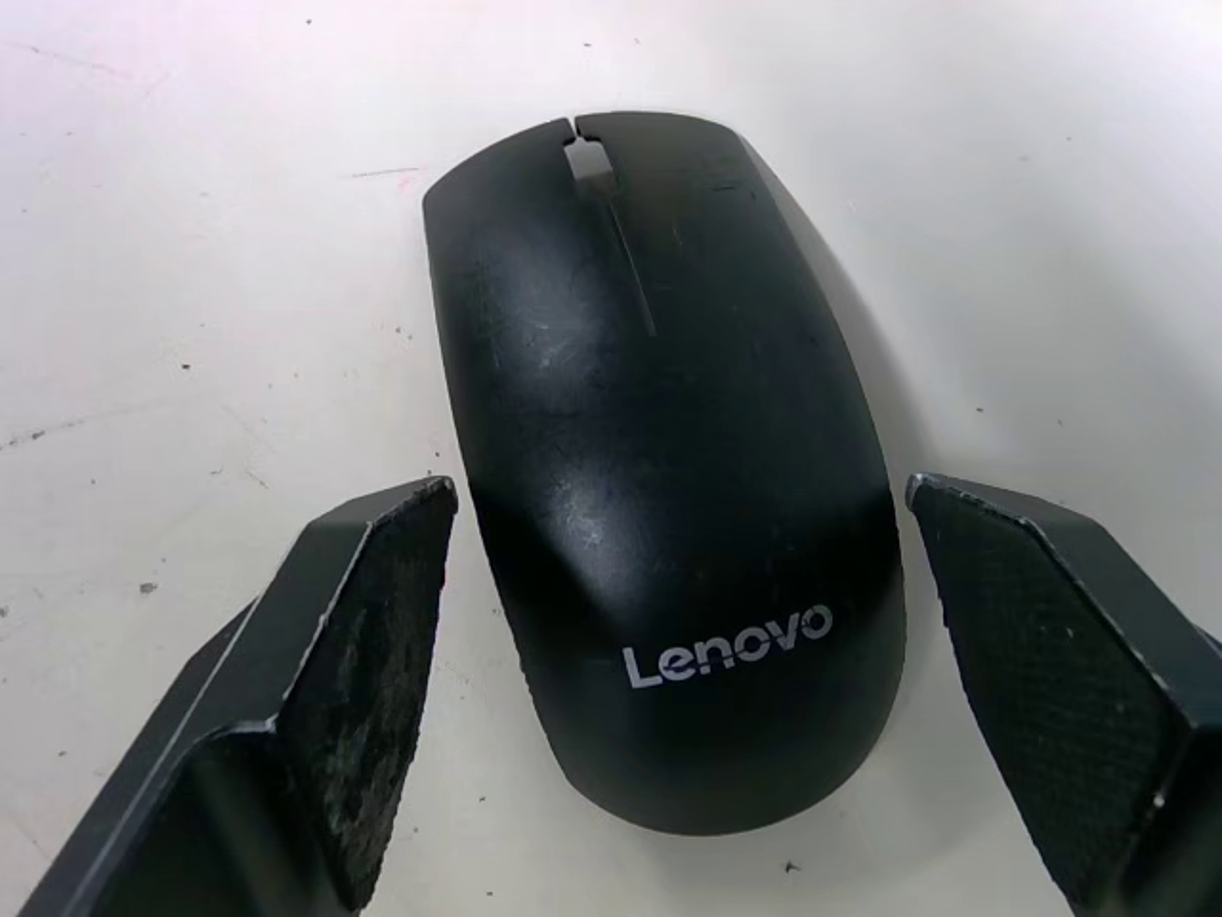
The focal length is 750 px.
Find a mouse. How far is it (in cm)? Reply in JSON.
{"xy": [669, 440], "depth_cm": 9.4}
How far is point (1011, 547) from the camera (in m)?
0.077
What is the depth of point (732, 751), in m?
0.088
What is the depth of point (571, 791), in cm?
10.3
